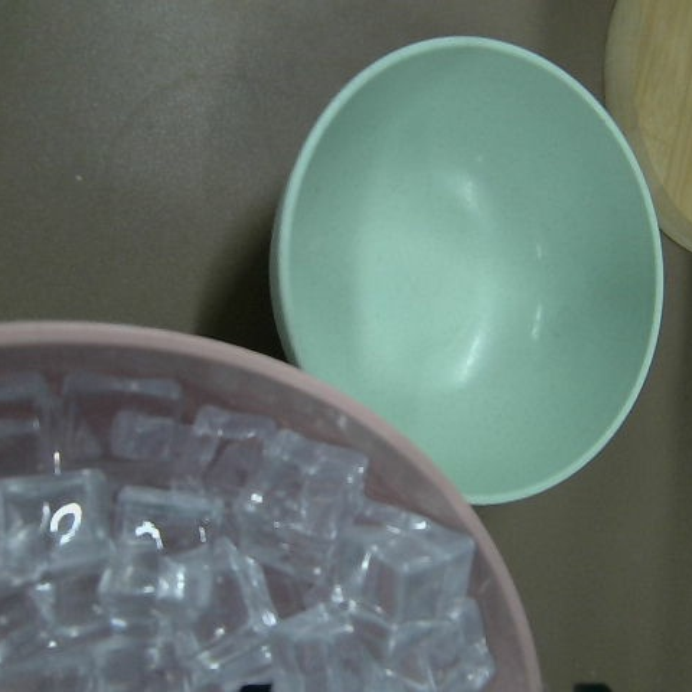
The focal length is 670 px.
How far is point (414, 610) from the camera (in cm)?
14.8
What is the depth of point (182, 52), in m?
0.212
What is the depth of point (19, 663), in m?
0.143
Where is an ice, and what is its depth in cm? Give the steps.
Pixel: (41, 525)
Edge pixels: (37, 476), (48, 578)
Size in pixels = √((48 - 37)² + (578 - 476)²) = 103 px
Actual size ≈ 2.2 cm
Depth = focal length × actual size / size in pixels = 670 × 2.2 / 103 = 14.3 cm
